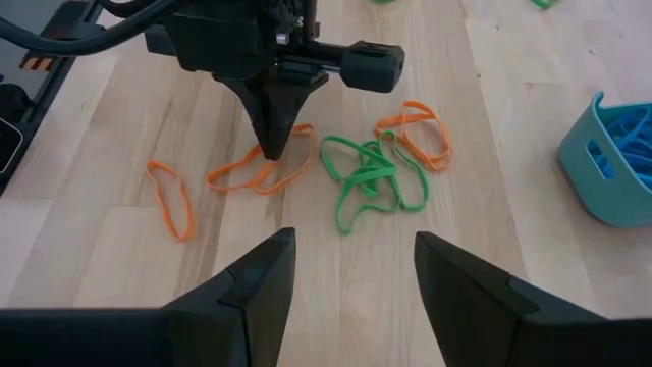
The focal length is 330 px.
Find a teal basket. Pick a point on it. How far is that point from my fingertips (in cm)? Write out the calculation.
Where the fingertips would meet: at (358, 241), depth ≈ 10.9 cm
Teal basket: at (616, 197), depth ≈ 23.6 cm
Ahead = object depth - fingertip depth = 23.6 - 10.9 = 12.7 cm
Right of the fingertips ≈ 19.9 cm
Down from the fingertips ≈ -1.0 cm
Total distance = √(ahead² + right² + down²) = √(12.7² + 19.9² + (-1.0)²) = 23.6 cm
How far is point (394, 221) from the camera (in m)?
0.26
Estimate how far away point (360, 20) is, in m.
0.38
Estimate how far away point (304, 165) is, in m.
0.28
